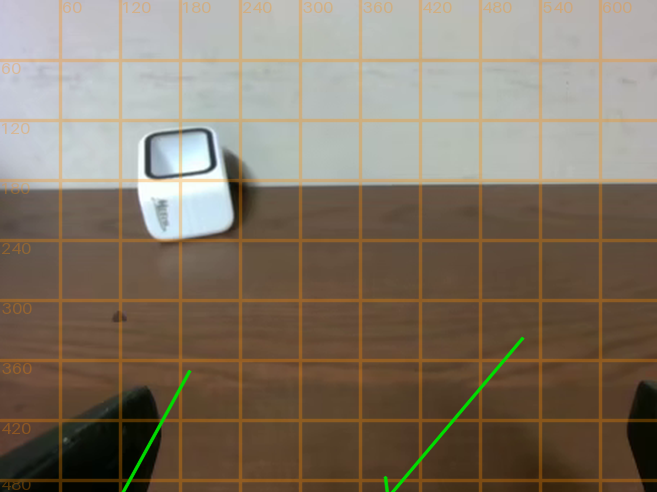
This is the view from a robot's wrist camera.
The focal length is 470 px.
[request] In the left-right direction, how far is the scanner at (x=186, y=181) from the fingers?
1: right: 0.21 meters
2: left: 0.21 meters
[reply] 2
